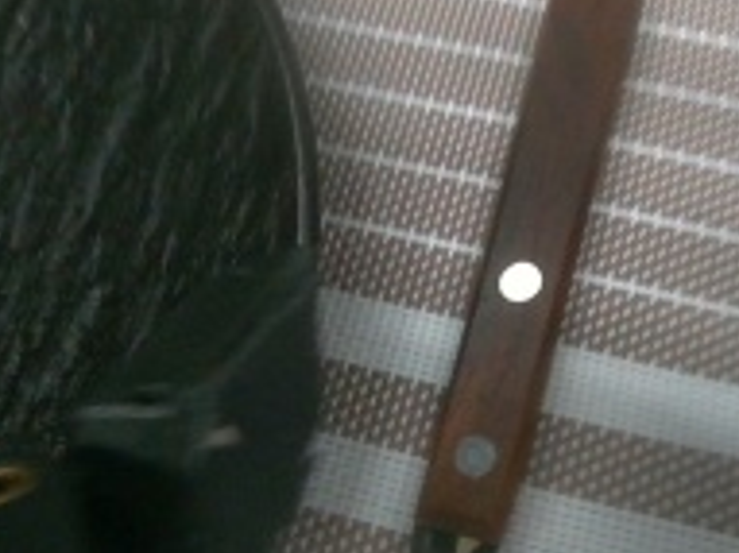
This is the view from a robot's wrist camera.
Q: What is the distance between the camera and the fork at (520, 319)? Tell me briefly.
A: 126 millimetres, roughly.
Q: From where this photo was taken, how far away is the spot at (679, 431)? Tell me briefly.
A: 123 millimetres from the camera.
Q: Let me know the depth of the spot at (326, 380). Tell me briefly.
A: Looks like 137 millimetres.
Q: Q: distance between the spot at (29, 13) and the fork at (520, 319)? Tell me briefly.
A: They're about 98 millimetres apart.
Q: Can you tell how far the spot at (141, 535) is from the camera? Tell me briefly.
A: Maybe 69 millimetres.
